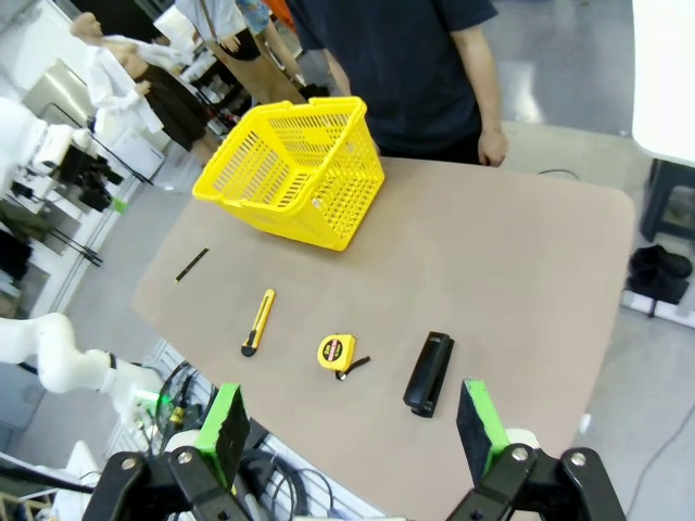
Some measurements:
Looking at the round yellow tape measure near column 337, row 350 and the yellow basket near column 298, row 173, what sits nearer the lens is the round yellow tape measure.
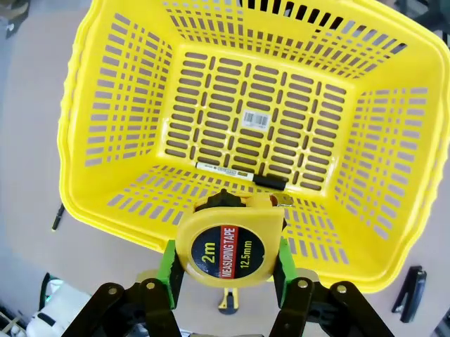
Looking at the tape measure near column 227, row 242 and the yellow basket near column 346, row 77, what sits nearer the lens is the tape measure.
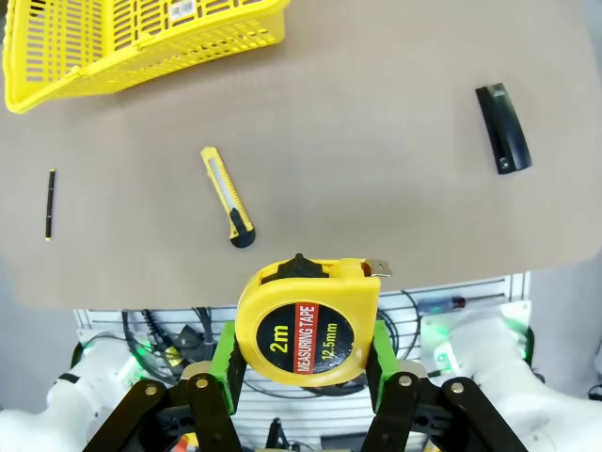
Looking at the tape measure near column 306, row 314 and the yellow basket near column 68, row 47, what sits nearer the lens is the tape measure.
